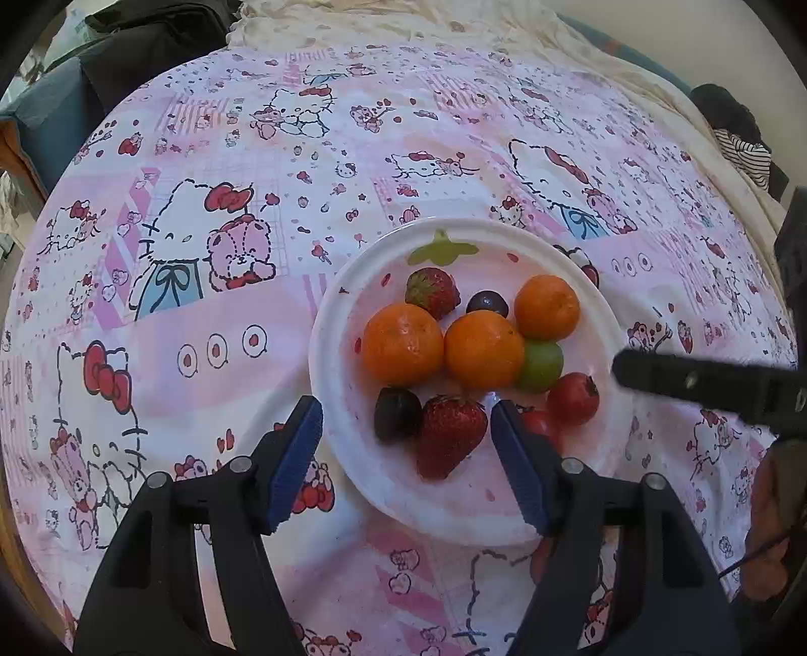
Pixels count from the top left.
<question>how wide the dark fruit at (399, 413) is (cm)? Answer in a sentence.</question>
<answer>Width-wise, the dark fruit at (399, 413) comes in at 2.3 centimetres.</answer>
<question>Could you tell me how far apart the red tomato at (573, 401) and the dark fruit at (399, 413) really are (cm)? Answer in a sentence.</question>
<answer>Taking depth into account, the red tomato at (573, 401) and the dark fruit at (399, 413) are 9.9 centimetres apart.</answer>
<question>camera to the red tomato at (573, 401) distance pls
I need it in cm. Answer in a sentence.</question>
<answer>The range from the camera to the red tomato at (573, 401) is 15.4 centimetres.</answer>
